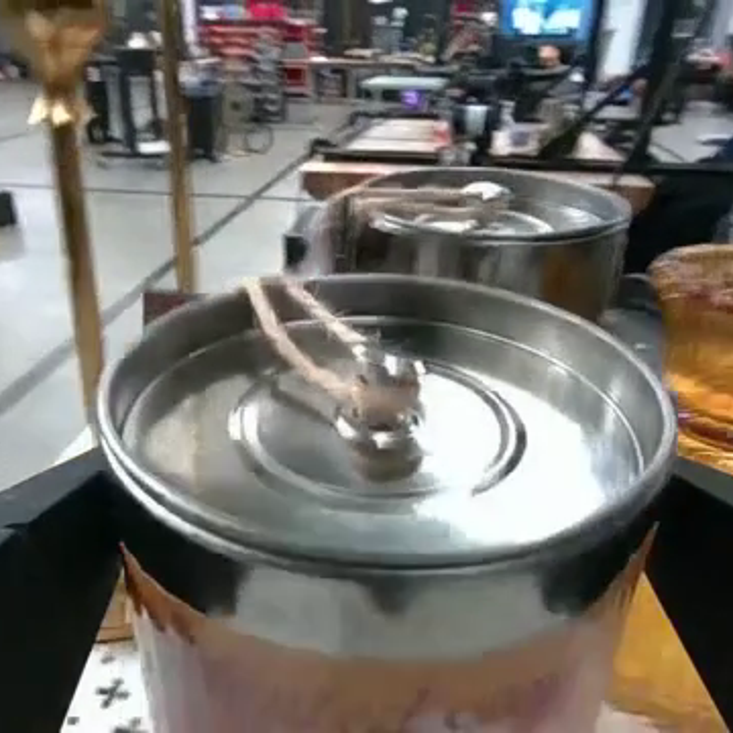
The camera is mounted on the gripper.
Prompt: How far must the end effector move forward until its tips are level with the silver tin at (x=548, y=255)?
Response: 60 millimeters

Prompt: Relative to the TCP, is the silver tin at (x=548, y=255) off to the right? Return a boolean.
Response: True

